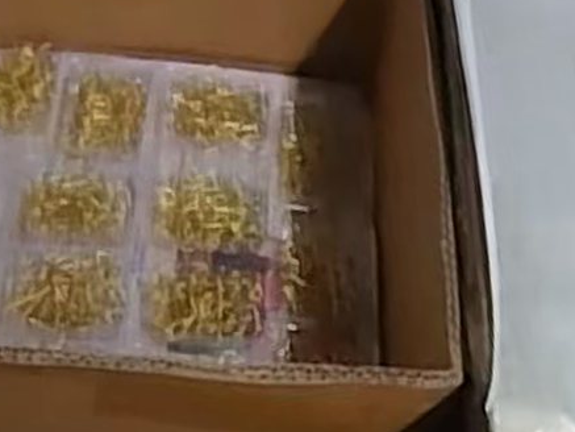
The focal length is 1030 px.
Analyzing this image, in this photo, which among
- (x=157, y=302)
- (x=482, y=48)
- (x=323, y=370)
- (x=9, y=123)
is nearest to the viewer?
(x=323, y=370)

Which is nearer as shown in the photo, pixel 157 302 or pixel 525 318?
pixel 525 318

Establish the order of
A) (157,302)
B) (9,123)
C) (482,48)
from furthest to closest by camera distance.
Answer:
(9,123) → (157,302) → (482,48)

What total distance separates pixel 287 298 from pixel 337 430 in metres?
0.159

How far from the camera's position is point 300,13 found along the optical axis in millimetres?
694

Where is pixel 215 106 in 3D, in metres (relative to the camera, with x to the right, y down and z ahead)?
(-0.049, -0.075, 0.699)

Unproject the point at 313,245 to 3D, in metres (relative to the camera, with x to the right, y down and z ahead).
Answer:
(0.016, 0.019, 0.653)

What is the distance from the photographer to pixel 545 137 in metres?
0.512

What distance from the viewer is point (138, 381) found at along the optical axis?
1.466 ft

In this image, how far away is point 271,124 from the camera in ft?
2.310

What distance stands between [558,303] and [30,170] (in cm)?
35.5

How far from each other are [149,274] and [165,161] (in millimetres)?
92

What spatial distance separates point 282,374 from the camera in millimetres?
445

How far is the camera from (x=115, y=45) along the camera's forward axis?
72.7cm

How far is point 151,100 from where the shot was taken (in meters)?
0.697

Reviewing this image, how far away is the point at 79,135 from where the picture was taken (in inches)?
26.64

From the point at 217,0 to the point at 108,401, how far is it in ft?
1.065

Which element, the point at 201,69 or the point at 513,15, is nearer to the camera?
the point at 513,15

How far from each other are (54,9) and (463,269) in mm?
370

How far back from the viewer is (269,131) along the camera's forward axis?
27.60 inches

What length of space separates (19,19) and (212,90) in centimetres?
14.8

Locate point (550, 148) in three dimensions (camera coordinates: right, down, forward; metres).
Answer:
(0.127, -0.033, 0.509)

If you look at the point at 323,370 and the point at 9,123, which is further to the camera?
the point at 9,123
